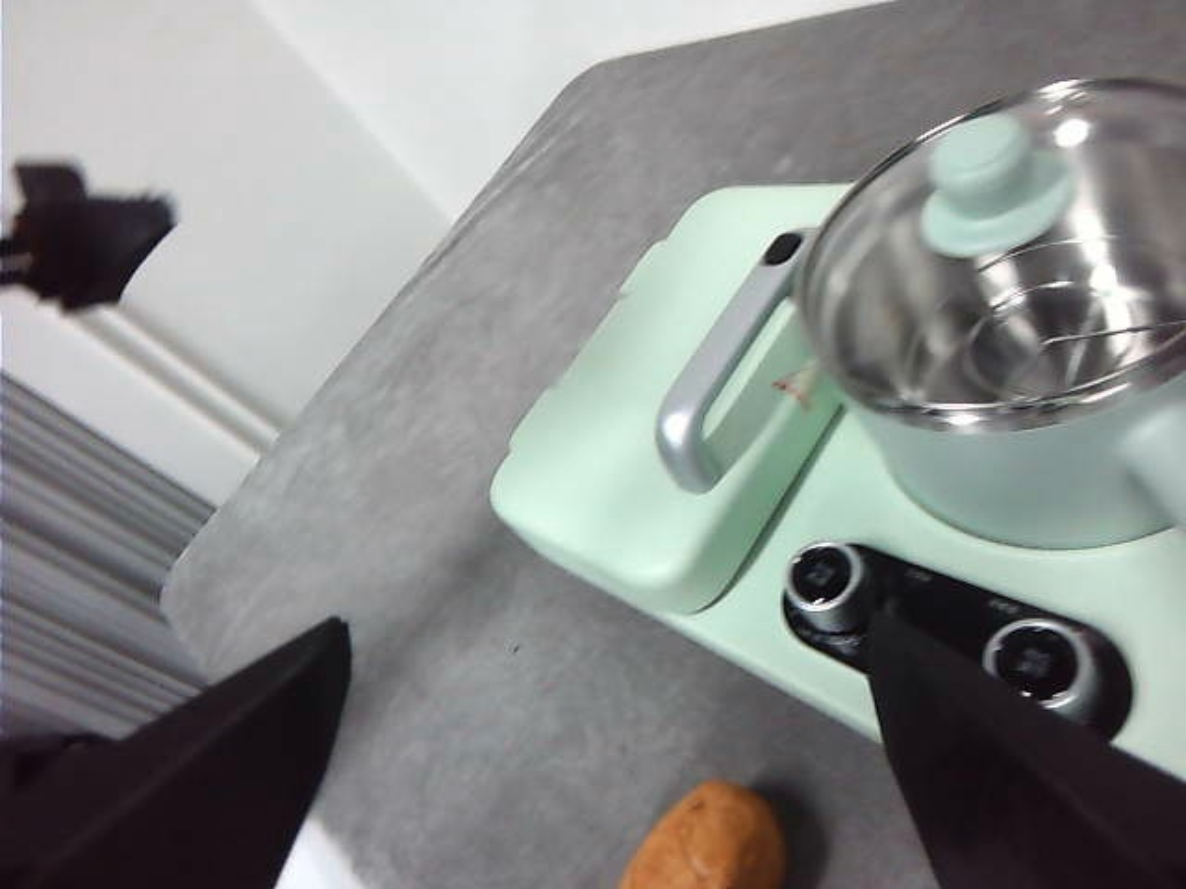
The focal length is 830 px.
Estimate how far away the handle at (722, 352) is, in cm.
39.0
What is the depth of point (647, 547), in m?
0.383
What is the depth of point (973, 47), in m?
0.607
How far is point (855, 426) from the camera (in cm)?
39.6
